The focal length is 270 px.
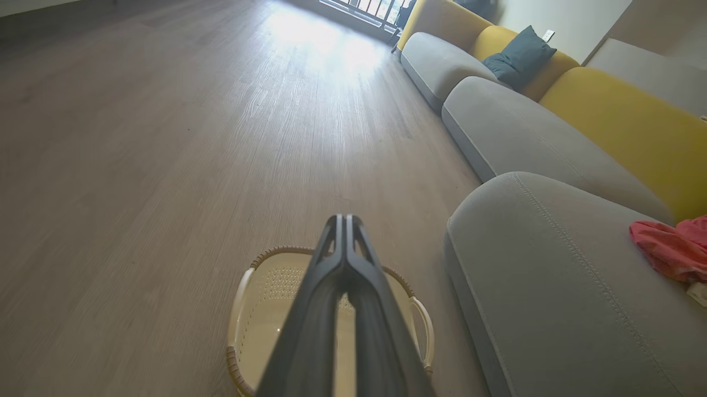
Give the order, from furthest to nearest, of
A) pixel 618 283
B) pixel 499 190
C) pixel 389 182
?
pixel 389 182 → pixel 499 190 → pixel 618 283

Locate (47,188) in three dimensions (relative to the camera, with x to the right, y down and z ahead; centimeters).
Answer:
(-64.5, -0.4, 54.2)

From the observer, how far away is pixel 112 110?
77.7 cm

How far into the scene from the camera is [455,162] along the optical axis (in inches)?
53.42

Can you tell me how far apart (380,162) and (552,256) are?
27.80 inches

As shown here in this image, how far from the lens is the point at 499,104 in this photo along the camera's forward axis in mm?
1244

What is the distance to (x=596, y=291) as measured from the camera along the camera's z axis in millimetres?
397

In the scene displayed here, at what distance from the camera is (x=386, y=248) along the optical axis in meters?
0.760

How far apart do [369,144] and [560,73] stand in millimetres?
1313

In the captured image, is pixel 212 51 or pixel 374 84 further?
pixel 374 84

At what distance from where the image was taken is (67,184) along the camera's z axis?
565 millimetres

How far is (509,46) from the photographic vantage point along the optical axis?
1827mm

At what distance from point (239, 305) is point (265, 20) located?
227.1cm

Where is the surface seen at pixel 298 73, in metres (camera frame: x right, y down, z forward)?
(-0.289, -0.637, 1.472)

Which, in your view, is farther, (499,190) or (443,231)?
(443,231)

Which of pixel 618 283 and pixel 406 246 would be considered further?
pixel 406 246

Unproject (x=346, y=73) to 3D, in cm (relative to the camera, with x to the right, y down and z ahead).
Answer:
(-3.4, -76.6, 176.5)

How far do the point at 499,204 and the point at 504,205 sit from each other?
0.013 m

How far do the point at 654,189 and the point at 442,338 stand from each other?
1.138 m

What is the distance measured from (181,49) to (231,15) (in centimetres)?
86.6

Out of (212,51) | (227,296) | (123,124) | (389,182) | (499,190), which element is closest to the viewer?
(227,296)

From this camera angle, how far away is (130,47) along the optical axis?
106.6 centimetres

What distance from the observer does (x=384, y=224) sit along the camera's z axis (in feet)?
2.735
